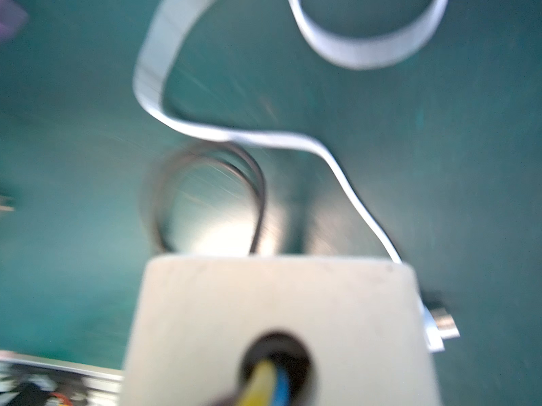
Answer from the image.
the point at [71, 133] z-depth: 28.7 cm
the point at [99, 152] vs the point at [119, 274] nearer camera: the point at [99, 152]
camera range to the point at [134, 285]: 34.3 cm
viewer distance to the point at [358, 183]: 22.8 cm
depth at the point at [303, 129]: 22.3 cm
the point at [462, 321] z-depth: 24.9 cm
